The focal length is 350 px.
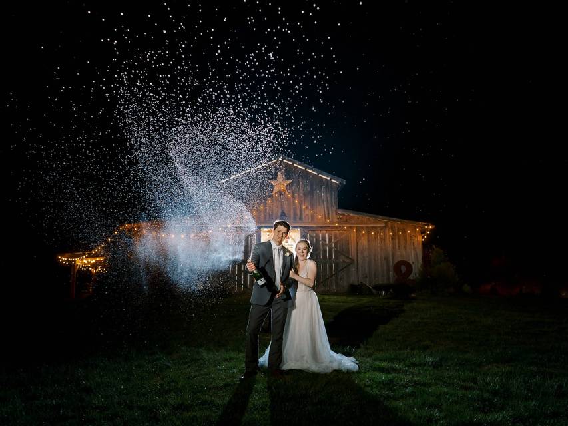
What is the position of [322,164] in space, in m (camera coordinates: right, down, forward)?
(4.09, -5.10, 36.65)

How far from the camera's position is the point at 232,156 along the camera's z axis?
1668 cm

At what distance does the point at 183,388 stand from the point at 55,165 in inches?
587

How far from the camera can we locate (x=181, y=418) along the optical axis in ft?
11.6

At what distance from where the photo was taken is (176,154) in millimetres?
19473

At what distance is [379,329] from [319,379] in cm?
391

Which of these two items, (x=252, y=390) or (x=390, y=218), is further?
(x=390, y=218)

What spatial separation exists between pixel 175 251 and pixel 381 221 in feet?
31.7

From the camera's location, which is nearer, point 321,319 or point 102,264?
point 321,319

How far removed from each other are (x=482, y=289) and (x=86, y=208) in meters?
21.1

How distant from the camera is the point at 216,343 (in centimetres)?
668

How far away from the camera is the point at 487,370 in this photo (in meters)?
5.06

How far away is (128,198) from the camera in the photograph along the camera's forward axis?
21.5 metres

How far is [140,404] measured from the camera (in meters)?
3.91

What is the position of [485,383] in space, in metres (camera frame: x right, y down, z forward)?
(2.61, 2.21, 4.46)

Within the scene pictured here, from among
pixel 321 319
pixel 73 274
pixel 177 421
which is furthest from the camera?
pixel 73 274

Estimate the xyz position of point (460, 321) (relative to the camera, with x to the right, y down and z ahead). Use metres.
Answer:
(4.57, 2.80, 8.95)

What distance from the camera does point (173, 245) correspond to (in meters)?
16.0

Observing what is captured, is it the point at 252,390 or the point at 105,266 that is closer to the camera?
the point at 252,390

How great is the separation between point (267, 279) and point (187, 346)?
2.83 m

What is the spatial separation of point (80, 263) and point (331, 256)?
10830mm

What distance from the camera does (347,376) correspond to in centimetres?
462

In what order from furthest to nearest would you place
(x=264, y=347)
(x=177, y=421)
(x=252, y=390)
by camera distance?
(x=264, y=347), (x=252, y=390), (x=177, y=421)
